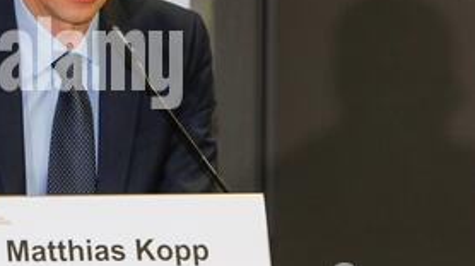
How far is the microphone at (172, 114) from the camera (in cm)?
441.0
